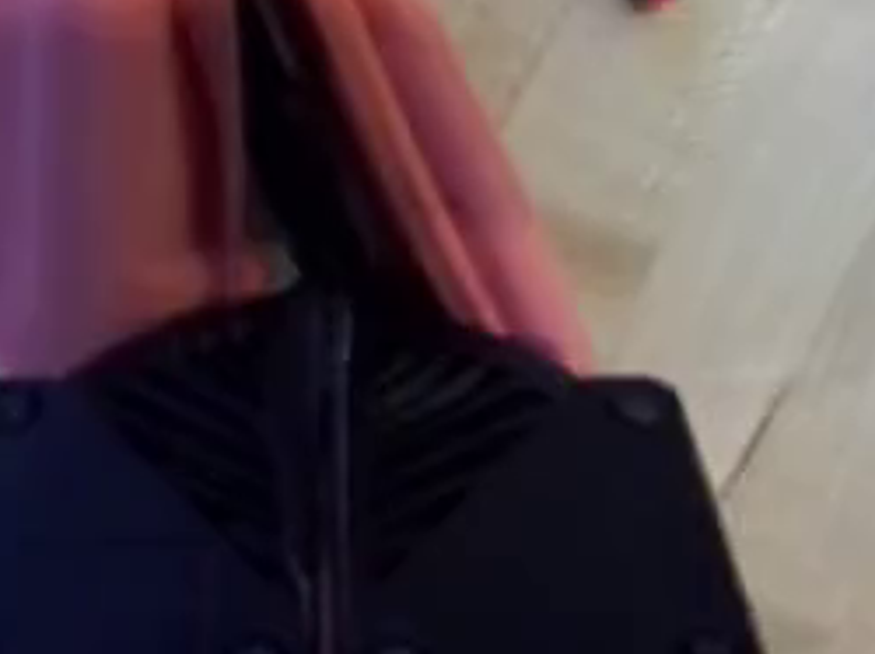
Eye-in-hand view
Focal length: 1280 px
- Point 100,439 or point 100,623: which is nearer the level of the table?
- Point 100,439
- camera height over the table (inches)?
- About 10.1 inches
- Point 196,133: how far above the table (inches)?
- About 3.8 inches
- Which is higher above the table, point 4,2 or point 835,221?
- Point 4,2
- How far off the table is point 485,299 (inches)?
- About 4.2 inches
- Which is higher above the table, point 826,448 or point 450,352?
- Point 450,352
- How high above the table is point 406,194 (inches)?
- About 4.3 inches
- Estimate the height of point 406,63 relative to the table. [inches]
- About 4.3 inches
